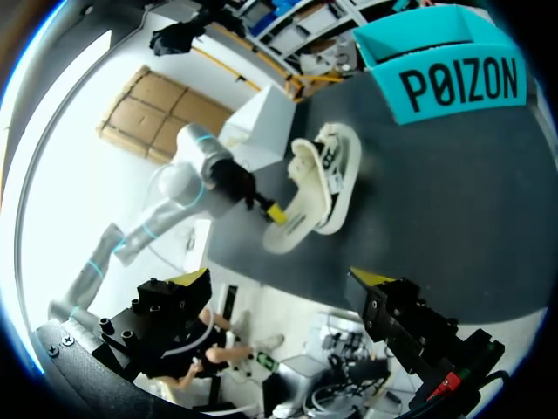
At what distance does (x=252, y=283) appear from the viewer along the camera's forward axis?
142.3cm

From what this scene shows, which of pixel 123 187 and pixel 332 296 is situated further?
pixel 123 187

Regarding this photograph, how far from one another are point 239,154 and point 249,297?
1.393 metres

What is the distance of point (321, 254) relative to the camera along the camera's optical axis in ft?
1.214

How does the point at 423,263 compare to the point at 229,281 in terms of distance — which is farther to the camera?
the point at 229,281

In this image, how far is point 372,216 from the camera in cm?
31.4

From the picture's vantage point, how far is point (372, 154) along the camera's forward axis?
353mm

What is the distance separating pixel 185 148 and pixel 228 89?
6.044 ft

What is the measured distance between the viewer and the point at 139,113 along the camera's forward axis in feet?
3.565

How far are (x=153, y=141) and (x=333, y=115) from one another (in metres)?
1.409

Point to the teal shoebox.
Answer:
[454,78]

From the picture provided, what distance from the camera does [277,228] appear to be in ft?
1.131

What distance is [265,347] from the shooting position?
3.724 feet

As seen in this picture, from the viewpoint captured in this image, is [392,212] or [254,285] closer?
[392,212]

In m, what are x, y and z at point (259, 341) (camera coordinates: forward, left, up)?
(1.178, 0.166, -1.055)

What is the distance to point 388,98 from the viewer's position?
262 millimetres

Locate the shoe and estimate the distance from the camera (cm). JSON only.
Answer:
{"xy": [330, 166], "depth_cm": 33.5}

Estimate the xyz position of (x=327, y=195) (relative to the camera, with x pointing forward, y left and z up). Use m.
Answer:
(0.330, -0.085, 0.021)

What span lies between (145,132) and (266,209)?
148.4 cm

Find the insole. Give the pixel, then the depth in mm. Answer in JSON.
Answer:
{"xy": [292, 232], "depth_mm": 326}
